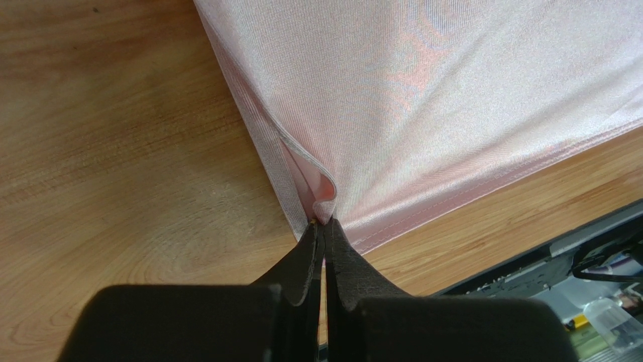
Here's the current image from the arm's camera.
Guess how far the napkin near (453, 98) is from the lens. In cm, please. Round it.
approx. 13 cm
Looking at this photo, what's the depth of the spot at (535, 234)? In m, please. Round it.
approx. 0.28 m
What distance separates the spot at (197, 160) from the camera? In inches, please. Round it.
approx. 4 in
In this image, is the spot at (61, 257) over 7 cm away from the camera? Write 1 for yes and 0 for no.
1
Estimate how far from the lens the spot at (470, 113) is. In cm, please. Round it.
approx. 14 cm
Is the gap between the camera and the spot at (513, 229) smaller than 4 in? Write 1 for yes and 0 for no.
0
